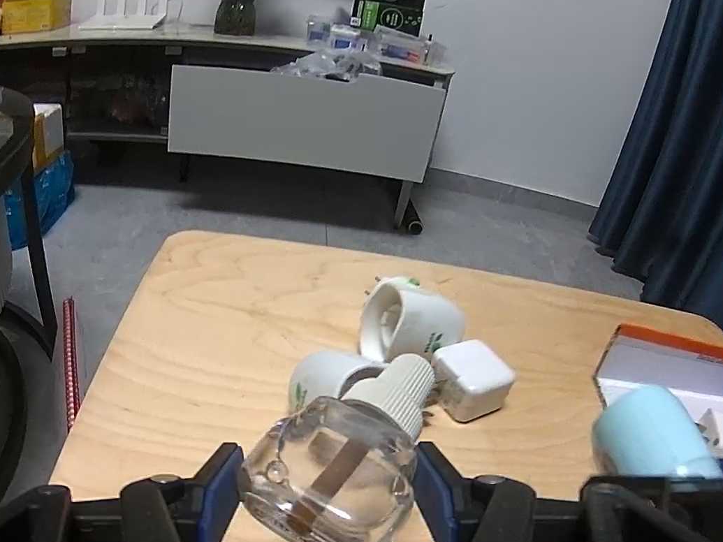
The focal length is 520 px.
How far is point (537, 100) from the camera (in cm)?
147.0
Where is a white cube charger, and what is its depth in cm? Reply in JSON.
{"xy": [476, 381], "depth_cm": 28.7}
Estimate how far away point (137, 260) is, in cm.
107.0
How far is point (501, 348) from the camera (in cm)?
36.6
